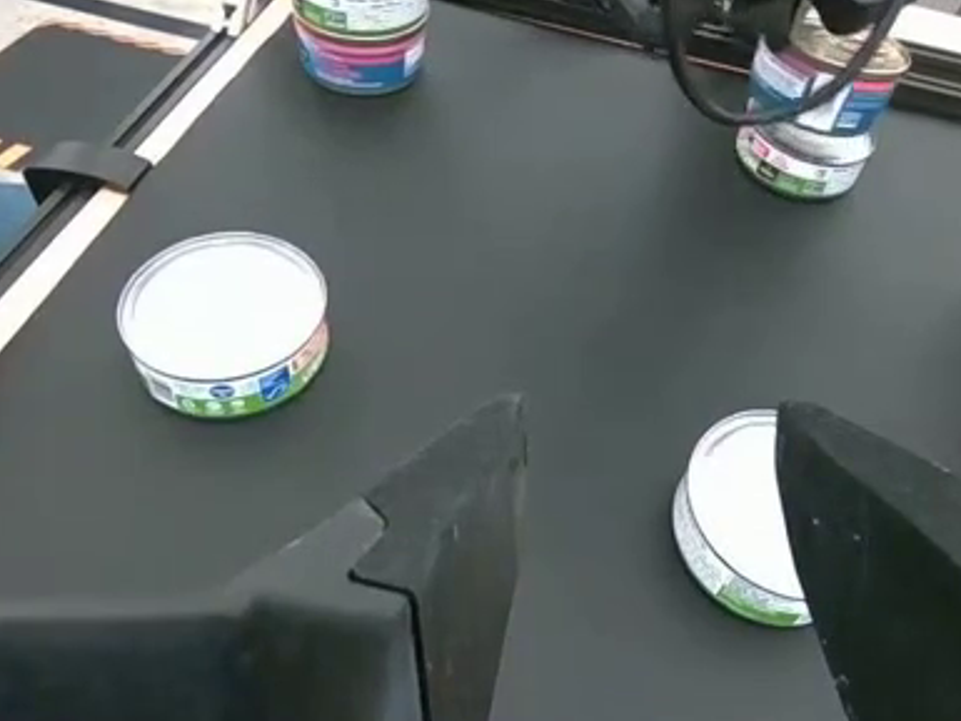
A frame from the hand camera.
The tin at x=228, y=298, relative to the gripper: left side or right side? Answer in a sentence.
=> To reach the tin at x=228, y=298, the hand has to go left.
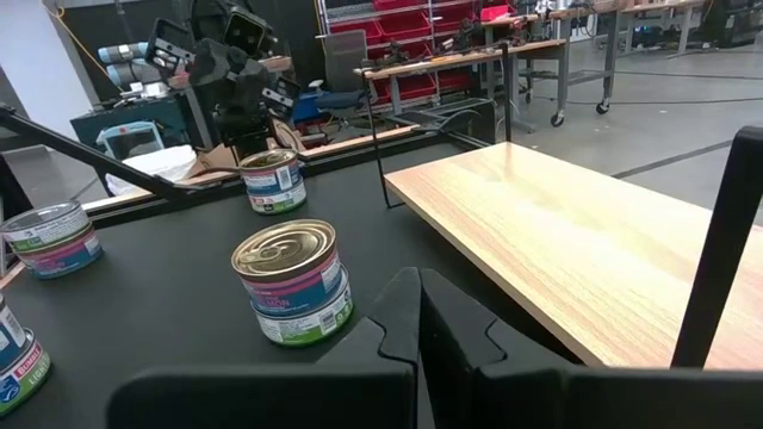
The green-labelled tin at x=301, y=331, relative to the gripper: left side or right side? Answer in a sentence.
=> To reach the green-labelled tin at x=301, y=331, the hand has to go left.
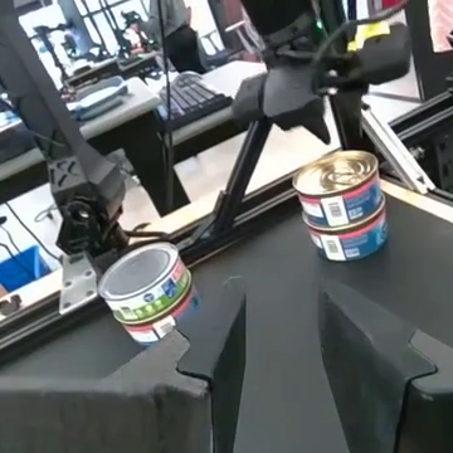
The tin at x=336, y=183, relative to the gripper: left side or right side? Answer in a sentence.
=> To reach the tin at x=336, y=183, the hand has to go right.
